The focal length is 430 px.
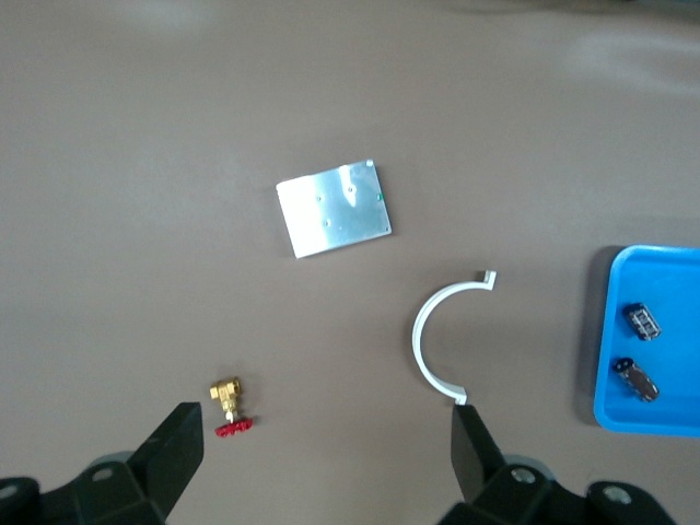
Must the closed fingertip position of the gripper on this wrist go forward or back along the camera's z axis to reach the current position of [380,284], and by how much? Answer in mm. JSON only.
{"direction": "forward", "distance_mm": 435}

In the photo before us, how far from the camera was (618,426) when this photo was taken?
0.587 metres

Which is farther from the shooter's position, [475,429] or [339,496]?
[339,496]

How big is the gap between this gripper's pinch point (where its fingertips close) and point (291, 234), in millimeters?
409

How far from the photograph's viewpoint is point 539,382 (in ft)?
2.010

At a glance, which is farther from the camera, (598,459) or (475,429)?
(598,459)

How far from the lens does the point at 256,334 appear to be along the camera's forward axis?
604mm

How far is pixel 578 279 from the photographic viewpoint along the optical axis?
601 mm

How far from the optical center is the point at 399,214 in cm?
59.2

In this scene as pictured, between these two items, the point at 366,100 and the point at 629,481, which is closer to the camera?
the point at 366,100

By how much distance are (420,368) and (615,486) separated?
1.712ft

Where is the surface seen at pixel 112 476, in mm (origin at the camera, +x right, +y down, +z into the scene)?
(-59, 52, 103)

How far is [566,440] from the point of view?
24.41 inches

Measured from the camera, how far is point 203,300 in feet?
1.965

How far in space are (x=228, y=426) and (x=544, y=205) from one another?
53.7 centimetres

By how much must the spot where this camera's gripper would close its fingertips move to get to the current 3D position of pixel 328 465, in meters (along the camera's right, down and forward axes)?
(-0.026, 0.229, 0.456)

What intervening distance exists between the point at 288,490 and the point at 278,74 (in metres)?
0.594

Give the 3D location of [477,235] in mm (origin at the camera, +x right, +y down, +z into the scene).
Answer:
(174, -44, 595)

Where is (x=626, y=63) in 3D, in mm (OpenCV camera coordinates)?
(376, -280, 579)

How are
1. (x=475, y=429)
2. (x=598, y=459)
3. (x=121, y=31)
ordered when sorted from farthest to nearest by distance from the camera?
1. (x=598, y=459)
2. (x=121, y=31)
3. (x=475, y=429)

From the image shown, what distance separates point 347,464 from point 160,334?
33.0cm

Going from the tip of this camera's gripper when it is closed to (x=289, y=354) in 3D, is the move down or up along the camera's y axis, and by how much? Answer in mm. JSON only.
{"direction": "down", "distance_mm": 63}

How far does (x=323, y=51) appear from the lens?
0.573 metres

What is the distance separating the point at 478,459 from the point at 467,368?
519mm

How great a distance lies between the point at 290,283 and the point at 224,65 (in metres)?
0.312

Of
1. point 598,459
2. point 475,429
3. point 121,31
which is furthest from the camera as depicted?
point 598,459

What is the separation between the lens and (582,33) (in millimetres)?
575
